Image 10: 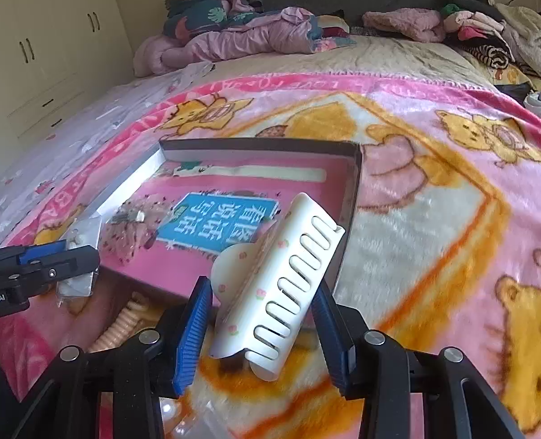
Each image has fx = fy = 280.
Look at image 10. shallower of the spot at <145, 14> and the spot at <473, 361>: The spot at <473, 361>
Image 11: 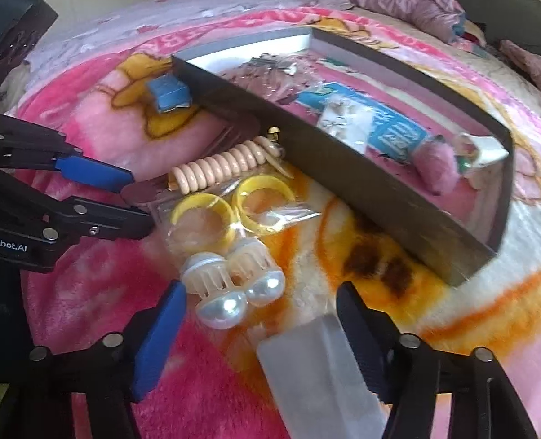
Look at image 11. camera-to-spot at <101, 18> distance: 683 millimetres
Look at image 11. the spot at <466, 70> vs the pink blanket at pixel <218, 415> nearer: The pink blanket at pixel <218, 415>
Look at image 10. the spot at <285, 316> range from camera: 97 millimetres
